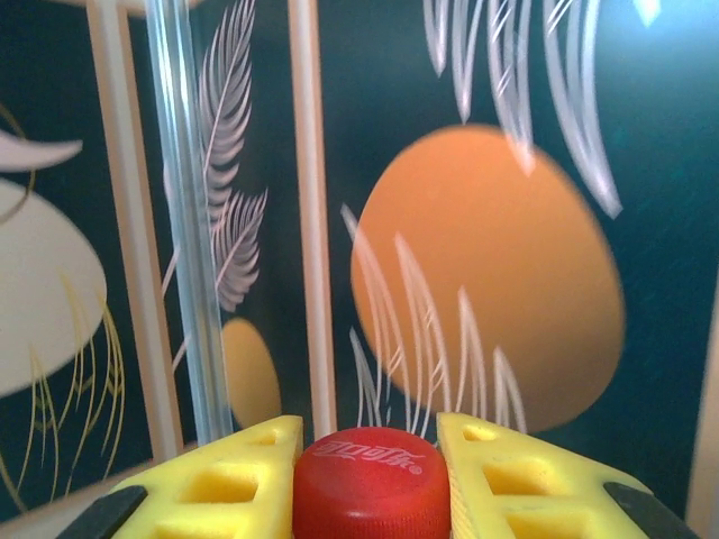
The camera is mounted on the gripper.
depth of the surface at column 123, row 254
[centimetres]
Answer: 58.3 centimetres
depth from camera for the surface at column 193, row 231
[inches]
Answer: 24.4 inches
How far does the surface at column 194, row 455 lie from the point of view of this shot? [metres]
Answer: 0.073 metres
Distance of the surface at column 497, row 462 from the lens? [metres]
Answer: 0.070 metres
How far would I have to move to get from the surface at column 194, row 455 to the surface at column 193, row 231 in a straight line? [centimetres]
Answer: 59.1 centimetres
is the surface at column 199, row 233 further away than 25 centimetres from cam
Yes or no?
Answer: Yes
